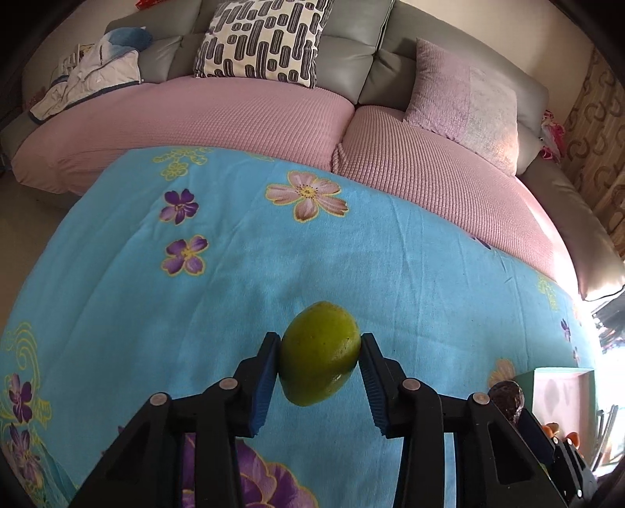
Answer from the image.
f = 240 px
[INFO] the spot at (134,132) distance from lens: 302 millimetres
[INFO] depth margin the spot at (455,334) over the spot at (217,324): 39 millimetres
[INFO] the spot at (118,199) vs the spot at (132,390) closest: The spot at (132,390)
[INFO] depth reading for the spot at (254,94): 415 millimetres
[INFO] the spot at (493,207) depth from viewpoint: 356 millimetres
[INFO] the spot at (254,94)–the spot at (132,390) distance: 573 millimetres
